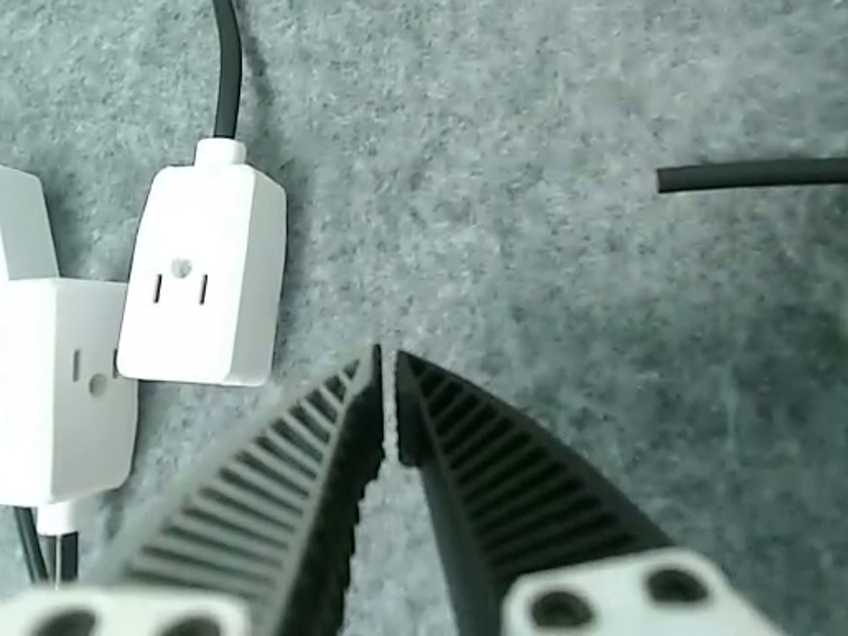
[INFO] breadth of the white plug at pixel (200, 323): 3.4 cm
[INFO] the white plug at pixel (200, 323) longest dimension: 5.7 cm
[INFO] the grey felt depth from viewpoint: 17.7 cm
